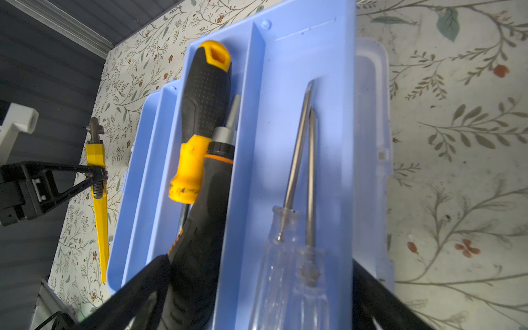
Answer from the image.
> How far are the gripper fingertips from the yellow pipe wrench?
31.5 centimetres.
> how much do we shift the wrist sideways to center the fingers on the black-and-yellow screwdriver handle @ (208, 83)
Left: 3.1 centimetres.
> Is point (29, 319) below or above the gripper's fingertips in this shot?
Below.
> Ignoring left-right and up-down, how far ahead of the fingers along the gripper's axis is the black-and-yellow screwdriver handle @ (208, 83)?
7.8 centimetres.
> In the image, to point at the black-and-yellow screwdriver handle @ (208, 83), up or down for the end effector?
Up.
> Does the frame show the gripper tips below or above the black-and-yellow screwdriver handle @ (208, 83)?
Below.
